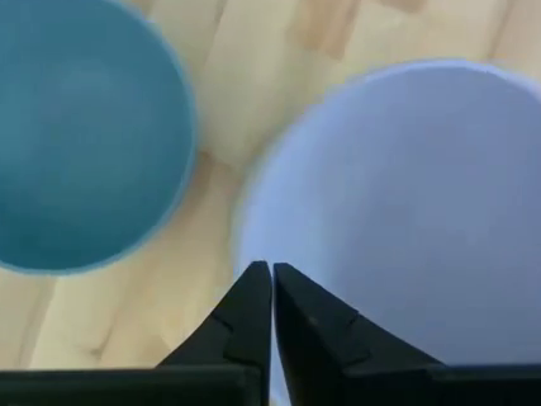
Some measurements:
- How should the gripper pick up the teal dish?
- The gripper should grasp the dish gently by its rim and keep it level while lifting.
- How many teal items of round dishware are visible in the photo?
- One teal item
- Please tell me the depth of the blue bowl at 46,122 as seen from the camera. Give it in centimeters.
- 25.4 centimeters
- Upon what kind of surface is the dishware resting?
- A light wooden surface
